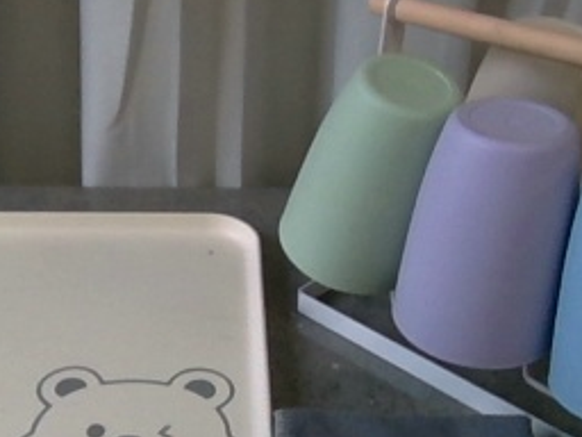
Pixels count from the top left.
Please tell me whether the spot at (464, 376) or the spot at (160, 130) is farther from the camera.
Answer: The spot at (160, 130).
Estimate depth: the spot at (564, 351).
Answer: 40.0cm.
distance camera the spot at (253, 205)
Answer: 67.1cm.
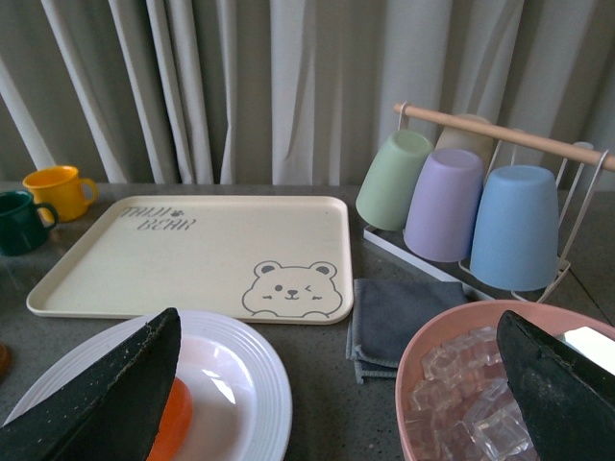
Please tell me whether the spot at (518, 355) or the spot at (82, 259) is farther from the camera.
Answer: The spot at (82, 259).
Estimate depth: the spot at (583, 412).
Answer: 7.3cm.
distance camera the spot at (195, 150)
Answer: 66.4cm.
